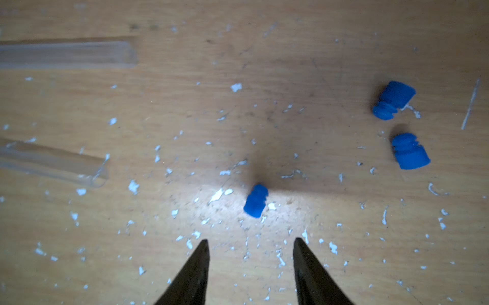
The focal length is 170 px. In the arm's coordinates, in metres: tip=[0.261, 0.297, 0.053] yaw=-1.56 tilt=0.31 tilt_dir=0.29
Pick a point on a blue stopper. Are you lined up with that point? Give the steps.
Blue stopper: pixel (255, 200)
Going straight down, the gripper lands at: (252, 216)
Gap right in the picture ≈ 0.002 m
Gap up in the picture ≈ 0.011 m
Picture right, in the arm's axes = (cos(yaw), sin(yaw)) = (cos(-1.56), sin(-1.56)) = (0.011, -1.000)
Picture up, in the arm's axes = (-sin(yaw), cos(yaw)) = (1.000, 0.011)
Move = gap right × picture right + gap up × picture up = 0.002 × (0.011, -1.000) + 0.011 × (1.000, 0.011) = (0.011, -0.002) m
Target = tip + move = (0.261, 0.297) + (0.011, -0.002) = (0.272, 0.295) m
Length of the move = √(0.011² + (-0.002)²) = 0.011 m
Lined up (within 0.02 m)? 0.011 < 0.02, so yes
